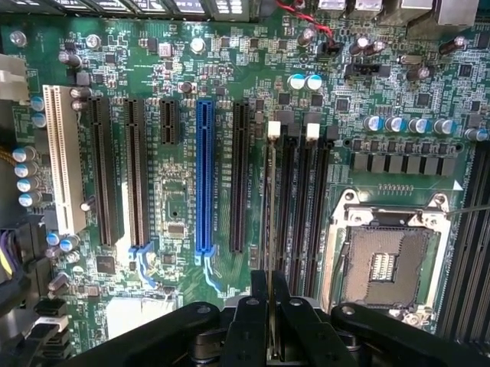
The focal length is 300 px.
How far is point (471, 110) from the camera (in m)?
0.172
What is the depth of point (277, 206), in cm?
18.6
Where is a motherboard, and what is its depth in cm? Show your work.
Pixel: (193, 154)
Edges: (17, 185), (470, 175)
Apparent span = √((470 − 17)² + (185 − 175)²) = 453 px
True span ≈ 27.2 cm
Distance = focal length × true span / apparent span = 300 × 27.2 / 453 = 18.0 cm
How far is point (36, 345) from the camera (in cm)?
18.8
